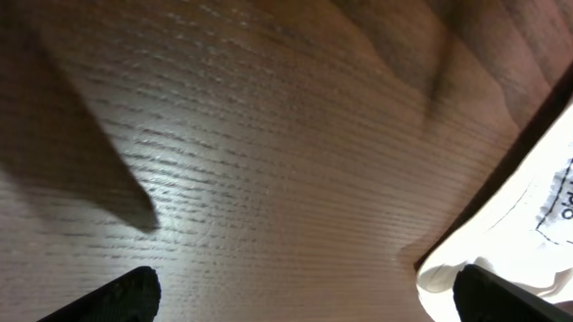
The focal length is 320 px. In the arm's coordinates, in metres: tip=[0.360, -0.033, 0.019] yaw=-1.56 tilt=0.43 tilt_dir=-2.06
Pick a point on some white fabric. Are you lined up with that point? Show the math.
White fabric: at (563, 193)
Where the gripper would land: (274, 213)
Error right in the image ≈ 0.139 m
Error up in the image ≈ -0.017 m (as if seen from straight overhead; perspective puts the point's pixel above the landing spot)
Image right, in the arm's axes = (cos(yaw), sin(yaw)) = (cos(-1.56), sin(-1.56)) = (0.011, -1.000)
Image up, in the arm's axes = (-sin(yaw), cos(yaw)) = (1.000, 0.011)
Move = error right · image right + error up · image up = 0.139 · (0.011, -1.000) + (-0.017) · (1.000, 0.011) = (-0.015, -0.139) m
Target = tip + move = (0.360, -0.033) + (-0.015, -0.139) = (0.345, -0.172) m
Distance to move = √((-0.015)² + (-0.139)²) = 0.140 m
Lined up (within 0.02 m)? 0.140 ≥ 0.02, so no
